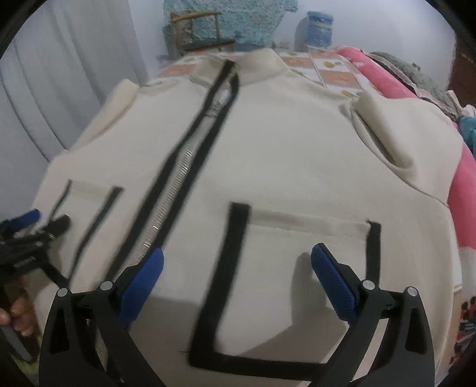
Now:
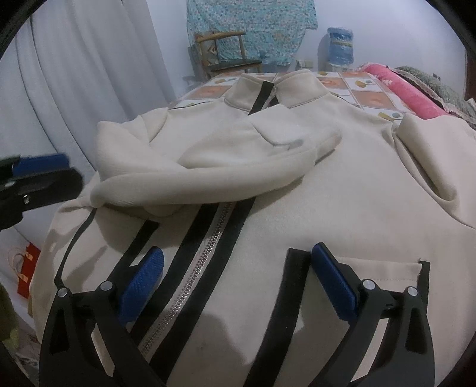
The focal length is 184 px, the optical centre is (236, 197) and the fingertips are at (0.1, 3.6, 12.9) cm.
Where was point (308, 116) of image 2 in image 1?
[266, 91]
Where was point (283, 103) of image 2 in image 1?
[243, 79]
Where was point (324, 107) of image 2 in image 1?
[282, 83]
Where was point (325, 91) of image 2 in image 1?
[285, 68]
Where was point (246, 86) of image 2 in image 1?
[210, 64]
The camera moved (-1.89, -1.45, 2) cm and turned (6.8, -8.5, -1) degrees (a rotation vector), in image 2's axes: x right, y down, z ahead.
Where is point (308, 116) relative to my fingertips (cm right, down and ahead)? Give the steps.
Match in image 1: (266, 91)
Lens distortion: too large to triangulate
Depth ≈ 22.2 cm
Right of the camera ≈ 10.0 cm
Down from the camera ≈ -11.2 cm
Offset = (right, down, depth) − fingertips = (10.0, -11.2, 22.2) − (0.1, 3.6, 12.9) = (9.9, -14.8, 9.3) cm
Between the fingers? no
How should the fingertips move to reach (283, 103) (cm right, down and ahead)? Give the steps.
Match in image 1: (243, 79)
Lens distortion: too large to triangulate
Depth ≈ 24.3 cm
Right of the camera ≈ 7.2 cm
Down from the camera ≈ -14.0 cm
Offset = (right, down, depth) − fingertips = (7.2, -14.0, 24.3) − (0.1, 3.6, 12.9) = (7.1, -17.6, 11.4) cm
Between the fingers? no
